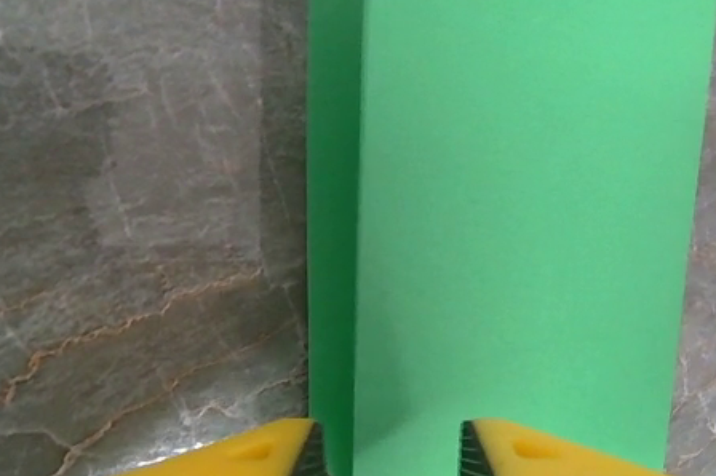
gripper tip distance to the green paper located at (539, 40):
7 cm
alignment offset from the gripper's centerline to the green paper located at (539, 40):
3 cm right and 5 cm up
